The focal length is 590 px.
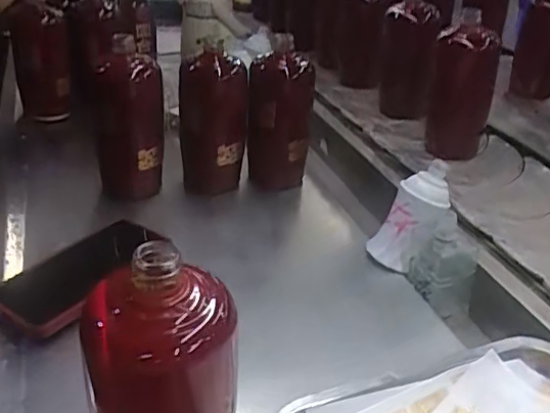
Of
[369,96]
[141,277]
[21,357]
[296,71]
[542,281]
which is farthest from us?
[369,96]

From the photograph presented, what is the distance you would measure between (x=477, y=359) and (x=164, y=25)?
984 millimetres

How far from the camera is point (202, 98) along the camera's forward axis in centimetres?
81.1

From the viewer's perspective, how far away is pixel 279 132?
741 mm

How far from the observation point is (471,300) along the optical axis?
59.4 centimetres

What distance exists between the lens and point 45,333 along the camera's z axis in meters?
0.504

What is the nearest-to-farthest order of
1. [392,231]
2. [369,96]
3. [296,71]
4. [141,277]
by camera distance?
[141,277] < [392,231] < [296,71] < [369,96]

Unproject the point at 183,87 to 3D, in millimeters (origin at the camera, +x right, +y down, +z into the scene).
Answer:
(-121, -158, 779)

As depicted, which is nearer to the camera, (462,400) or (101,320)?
(101,320)

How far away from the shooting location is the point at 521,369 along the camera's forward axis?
0.472m

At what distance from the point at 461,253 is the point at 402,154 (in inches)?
10.58

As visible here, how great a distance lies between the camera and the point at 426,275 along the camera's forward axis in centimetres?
58.7

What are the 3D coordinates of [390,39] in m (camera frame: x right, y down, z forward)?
(0.182, -0.265, 0.933)

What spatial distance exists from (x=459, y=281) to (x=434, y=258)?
37mm

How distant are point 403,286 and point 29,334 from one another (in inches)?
14.14

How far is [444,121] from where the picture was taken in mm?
809

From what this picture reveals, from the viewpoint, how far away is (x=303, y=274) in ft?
2.181

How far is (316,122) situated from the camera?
88.9 centimetres

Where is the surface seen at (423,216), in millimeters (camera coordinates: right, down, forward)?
(155, 10, 613)

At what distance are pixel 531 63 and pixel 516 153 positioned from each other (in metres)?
0.295

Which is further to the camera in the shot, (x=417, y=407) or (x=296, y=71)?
(x=296, y=71)

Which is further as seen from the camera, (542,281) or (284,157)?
(284,157)

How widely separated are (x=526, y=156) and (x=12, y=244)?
66.0 centimetres
